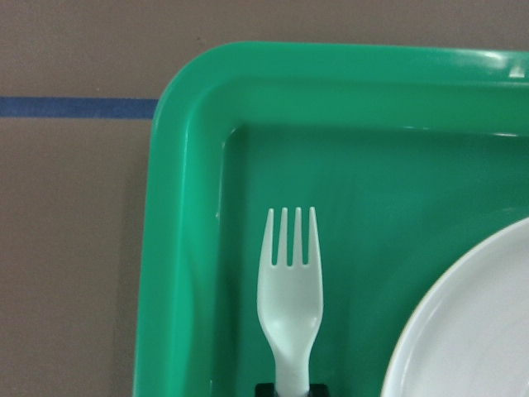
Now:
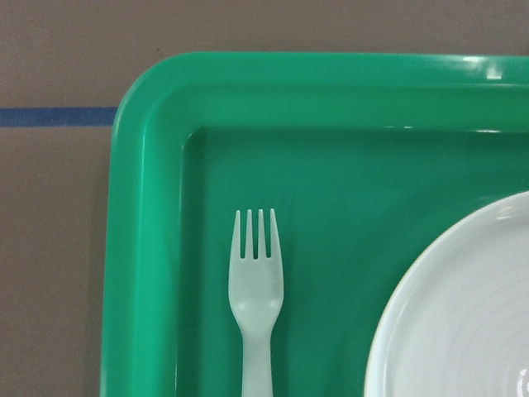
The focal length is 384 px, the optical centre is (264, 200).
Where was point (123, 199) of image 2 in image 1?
[163, 201]
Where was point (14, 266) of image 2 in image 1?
[38, 266]
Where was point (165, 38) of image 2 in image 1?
[206, 26]
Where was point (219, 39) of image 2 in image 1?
[265, 27]
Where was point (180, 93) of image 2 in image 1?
[228, 84]
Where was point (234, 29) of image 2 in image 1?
[281, 17]
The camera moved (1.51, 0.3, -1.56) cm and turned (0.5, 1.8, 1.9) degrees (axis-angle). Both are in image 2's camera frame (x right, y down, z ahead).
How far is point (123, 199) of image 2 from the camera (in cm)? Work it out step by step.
In image 1: (163, 201)
Lens distortion: small
Without the rotation = (163, 201) rotated by (-0.5, -1.8, -1.9) degrees = (150, 208)
Parallax in x = 150 - 123 = 27 px
Pixels from centre = 150 - 264 = -114 px
Depth = (focal length · move right - pixels from centre · move ahead) / parallax = (384 · 1.51 - (-114) · (-1.56)) / 27 = (579.84 - 177.84) / 27 = 402 / 27 = 14.9 cm
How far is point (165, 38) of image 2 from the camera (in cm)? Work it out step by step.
In image 1: (206, 26)
Lens distortion: small
Without the rotation = (206, 26) rotated by (-0.5, -1.8, -1.9) degrees = (188, 31)
Parallax in x = 188 - 165 = 23 px
Pixels from centre = 188 - 264 = -76 px
Depth = (focal length · move right - pixels from centre · move ahead) / parallax = (384 · 1.51 - (-76) · (-1.56)) / 23 = (579.84 - 118.56) / 23 = 461.28 / 23 = 20.1 cm
